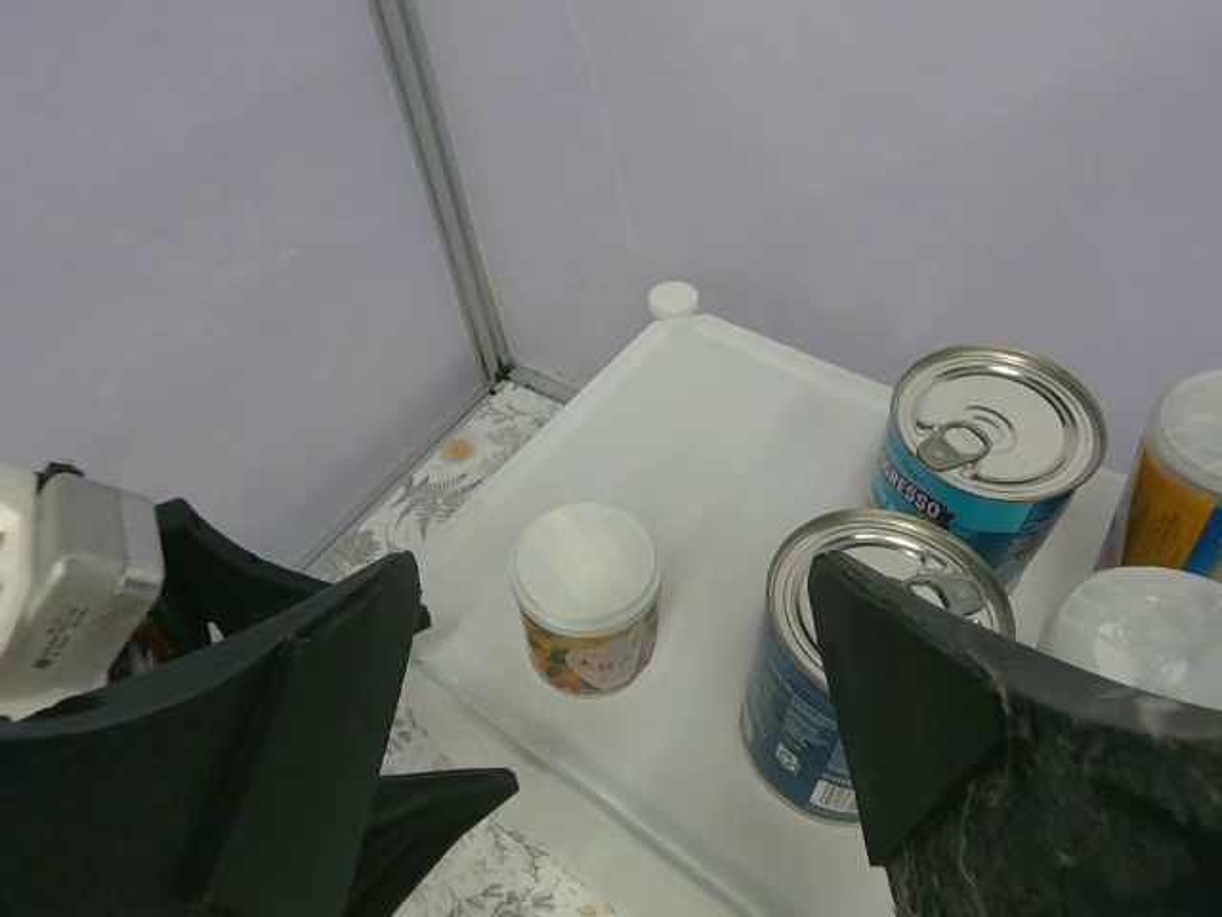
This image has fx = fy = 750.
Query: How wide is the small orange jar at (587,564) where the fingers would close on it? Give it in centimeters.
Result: About 5.8 cm
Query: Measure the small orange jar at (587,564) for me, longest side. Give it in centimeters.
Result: About 9.1 cm
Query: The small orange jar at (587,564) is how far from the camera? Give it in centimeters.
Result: About 32.0 cm
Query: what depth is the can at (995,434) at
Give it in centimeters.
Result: About 31.4 cm
